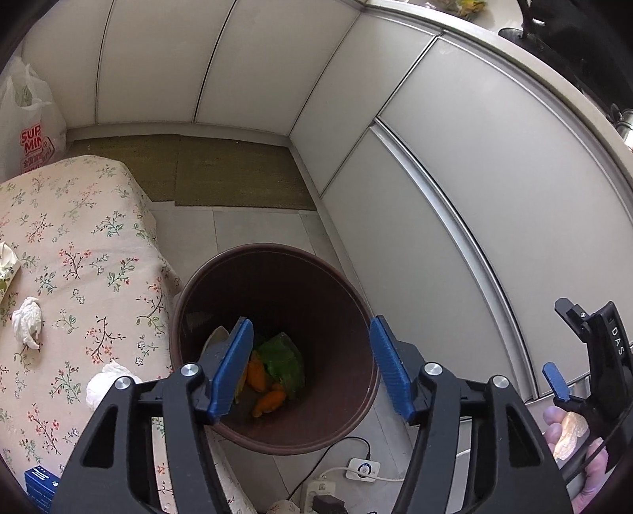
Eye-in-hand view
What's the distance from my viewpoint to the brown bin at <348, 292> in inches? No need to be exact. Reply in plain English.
Judging by eye, the brown bin at <348, 292> is 13 in from the camera.

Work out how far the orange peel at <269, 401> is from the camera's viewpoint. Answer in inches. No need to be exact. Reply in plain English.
Measured from the camera, the orange peel at <269, 401> is 16 in away.

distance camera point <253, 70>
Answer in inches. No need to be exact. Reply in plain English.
Point <253, 70> sits 25 in from the camera.

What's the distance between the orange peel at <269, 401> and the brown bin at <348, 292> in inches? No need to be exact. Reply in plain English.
In the real scene, the orange peel at <269, 401> and the brown bin at <348, 292> are separated by 10 in, point to point.

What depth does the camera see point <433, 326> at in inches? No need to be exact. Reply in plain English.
From the viewpoint of this photo, point <433, 326> is 18 in away.

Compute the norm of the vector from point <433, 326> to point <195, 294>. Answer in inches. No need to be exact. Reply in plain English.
The real-world distance between point <433, 326> and point <195, 294> is approximately 17 in.

